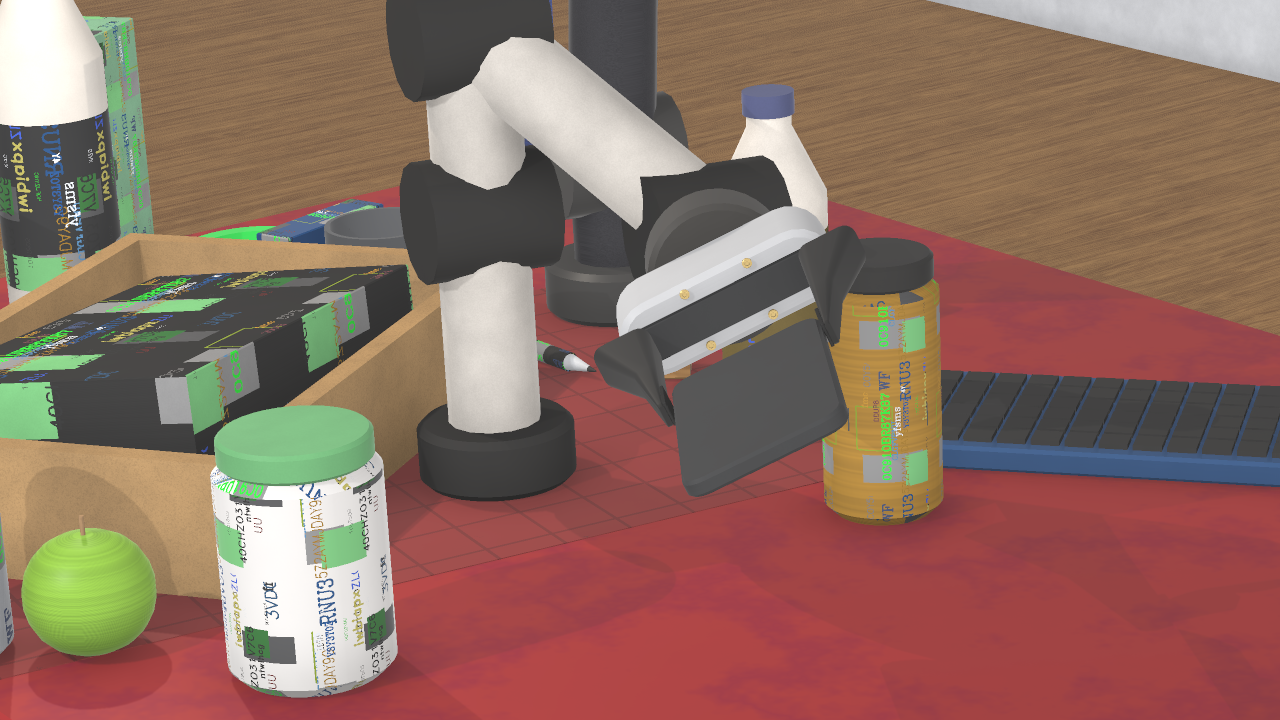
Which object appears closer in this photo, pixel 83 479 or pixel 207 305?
pixel 83 479

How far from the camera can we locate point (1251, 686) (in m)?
1.57

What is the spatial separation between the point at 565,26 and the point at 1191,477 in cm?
414.2

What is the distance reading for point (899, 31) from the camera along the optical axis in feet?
18.80

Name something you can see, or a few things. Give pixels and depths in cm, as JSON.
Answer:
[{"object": "jar", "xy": [888, 390], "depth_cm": 175.8}, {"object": "box", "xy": [191, 354], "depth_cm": 180.1}]

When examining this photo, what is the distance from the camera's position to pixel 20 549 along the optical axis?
1767 millimetres

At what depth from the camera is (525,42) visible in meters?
1.78

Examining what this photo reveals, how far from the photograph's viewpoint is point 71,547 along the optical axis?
5.408 feet

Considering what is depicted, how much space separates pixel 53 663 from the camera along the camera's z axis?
5.458 feet

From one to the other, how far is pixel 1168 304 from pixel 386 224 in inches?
19.89

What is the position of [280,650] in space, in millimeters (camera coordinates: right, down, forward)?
(-172, 139, 1598)

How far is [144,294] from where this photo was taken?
2012mm

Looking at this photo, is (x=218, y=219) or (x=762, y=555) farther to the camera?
(x=218, y=219)

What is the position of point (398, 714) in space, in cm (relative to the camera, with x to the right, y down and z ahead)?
(-11.5, 16.9, 158.7)

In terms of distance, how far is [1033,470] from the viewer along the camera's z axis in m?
1.85

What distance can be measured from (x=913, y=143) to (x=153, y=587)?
344.4cm

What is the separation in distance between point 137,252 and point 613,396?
33.2 centimetres
